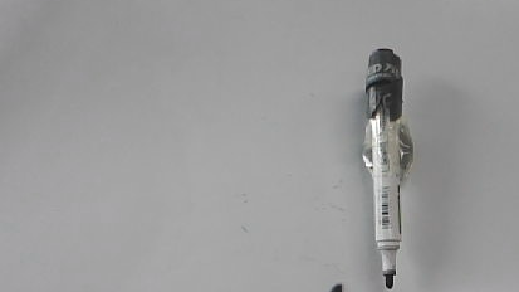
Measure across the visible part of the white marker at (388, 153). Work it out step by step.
Real span: about 13.0 cm
Opposite edges: (388, 49), (388, 287)
Span in pixels = 287 - 49 = 238 px
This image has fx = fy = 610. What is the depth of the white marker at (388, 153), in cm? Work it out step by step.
Depth = focal length * real span / span in pixels = 610 * 13.0 / 238 = 33.3 cm
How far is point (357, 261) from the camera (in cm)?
36.1
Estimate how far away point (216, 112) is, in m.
0.39
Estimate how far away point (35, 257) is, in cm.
37.6
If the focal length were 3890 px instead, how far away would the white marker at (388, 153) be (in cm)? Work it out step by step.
Depth = focal length * real span / span in pixels = 3890 * 13.0 / 238 = 212.5 cm
